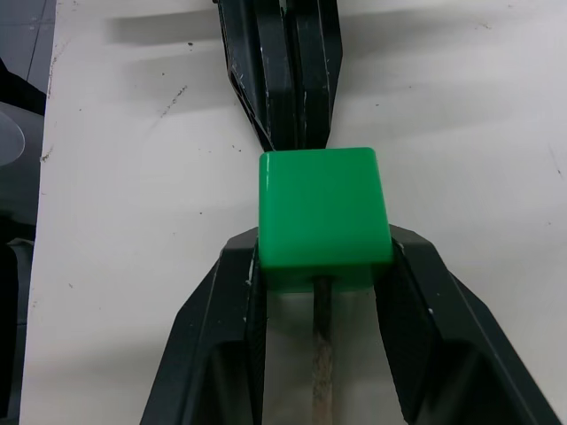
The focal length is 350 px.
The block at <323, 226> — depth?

7.3 centimeters

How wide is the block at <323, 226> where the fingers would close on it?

2.7 centimeters

